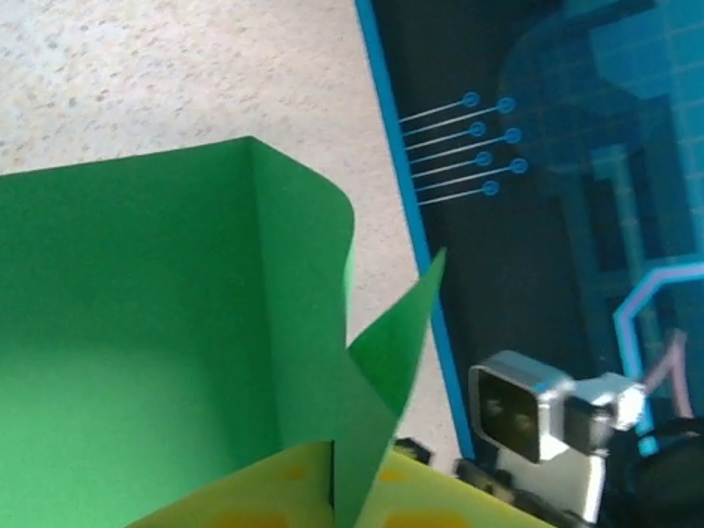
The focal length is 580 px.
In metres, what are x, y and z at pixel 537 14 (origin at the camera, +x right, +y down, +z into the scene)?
(0.213, -0.287, 0.670)

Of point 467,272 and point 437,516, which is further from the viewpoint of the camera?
point 467,272

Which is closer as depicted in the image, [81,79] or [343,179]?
[81,79]

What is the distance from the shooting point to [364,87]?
0.667 metres

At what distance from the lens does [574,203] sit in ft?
2.269

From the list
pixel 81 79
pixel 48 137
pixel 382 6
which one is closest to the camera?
pixel 48 137

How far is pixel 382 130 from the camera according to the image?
0.690 metres

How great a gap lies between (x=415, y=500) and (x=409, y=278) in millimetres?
621

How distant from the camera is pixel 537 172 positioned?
0.703 metres

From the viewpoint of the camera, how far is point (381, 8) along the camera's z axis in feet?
2.463

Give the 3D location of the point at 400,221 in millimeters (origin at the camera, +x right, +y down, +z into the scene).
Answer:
(57, -50, 694)

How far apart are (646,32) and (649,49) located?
0.019 metres

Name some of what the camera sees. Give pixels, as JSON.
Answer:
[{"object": "plane", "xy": [33, 352]}]

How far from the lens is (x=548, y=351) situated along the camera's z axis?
0.739m

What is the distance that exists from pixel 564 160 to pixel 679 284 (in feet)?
0.616

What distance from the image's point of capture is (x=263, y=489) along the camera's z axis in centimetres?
7.4

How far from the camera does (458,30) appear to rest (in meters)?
0.713

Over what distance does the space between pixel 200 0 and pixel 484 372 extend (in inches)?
13.41
